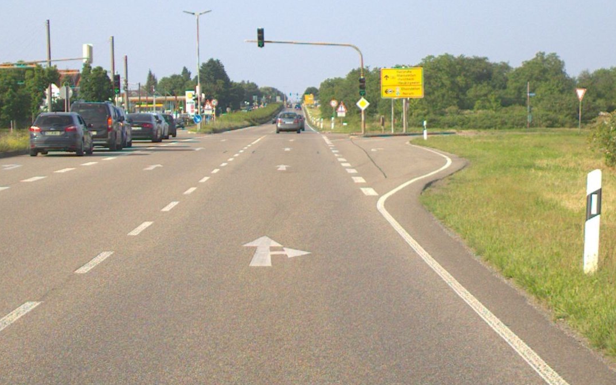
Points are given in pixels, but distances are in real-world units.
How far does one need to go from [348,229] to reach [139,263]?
20.3 feet

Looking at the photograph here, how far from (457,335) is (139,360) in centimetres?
259

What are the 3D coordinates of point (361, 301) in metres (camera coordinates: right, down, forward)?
(0.42, 0.86, 15.69)

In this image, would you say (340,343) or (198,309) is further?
(198,309)

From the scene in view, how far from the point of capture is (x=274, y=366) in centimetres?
1167

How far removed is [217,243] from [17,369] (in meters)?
11.2

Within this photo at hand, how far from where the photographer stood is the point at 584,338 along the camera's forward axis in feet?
43.5

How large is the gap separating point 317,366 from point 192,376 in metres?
0.85

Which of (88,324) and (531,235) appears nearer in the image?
(88,324)

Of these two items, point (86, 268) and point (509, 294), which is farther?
point (86, 268)

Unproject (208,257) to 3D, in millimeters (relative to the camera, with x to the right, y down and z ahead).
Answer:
(-1024, 662, 20222)

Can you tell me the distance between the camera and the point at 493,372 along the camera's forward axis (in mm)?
11579

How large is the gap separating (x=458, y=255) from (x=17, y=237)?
5514 mm

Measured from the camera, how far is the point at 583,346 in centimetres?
1271

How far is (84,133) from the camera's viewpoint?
64.7m

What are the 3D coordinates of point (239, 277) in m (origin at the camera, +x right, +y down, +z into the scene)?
(-0.62, 0.76, 17.68)

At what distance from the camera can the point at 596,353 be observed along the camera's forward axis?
12501 millimetres

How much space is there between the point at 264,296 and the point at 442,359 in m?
4.15

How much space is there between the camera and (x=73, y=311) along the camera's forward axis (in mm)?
14839

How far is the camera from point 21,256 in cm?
2029

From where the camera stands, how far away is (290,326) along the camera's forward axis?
13800 mm

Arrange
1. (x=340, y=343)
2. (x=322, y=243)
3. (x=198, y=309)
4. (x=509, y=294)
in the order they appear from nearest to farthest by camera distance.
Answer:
(x=340, y=343)
(x=198, y=309)
(x=509, y=294)
(x=322, y=243)

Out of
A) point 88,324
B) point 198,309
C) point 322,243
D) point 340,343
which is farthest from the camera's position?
point 322,243
